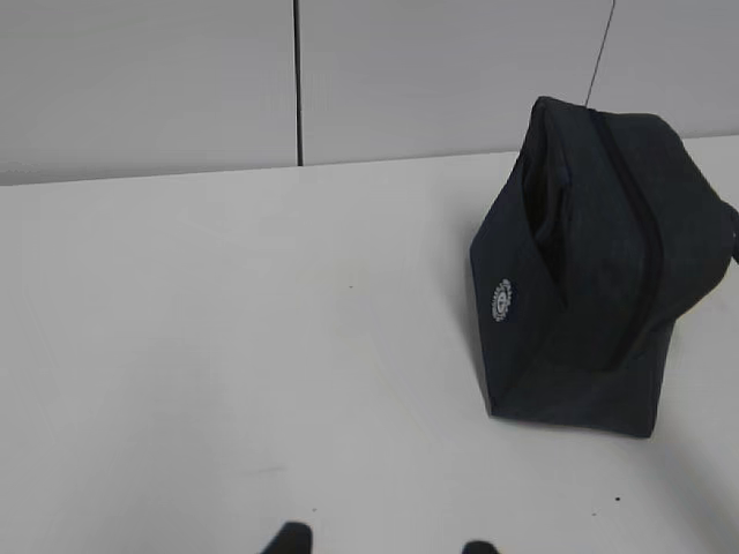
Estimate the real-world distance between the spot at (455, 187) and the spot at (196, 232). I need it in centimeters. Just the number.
33.5
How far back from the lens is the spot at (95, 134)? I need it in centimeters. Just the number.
70.7
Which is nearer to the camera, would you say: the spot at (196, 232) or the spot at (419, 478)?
spot at (419, 478)
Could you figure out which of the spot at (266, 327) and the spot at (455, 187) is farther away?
spot at (455, 187)
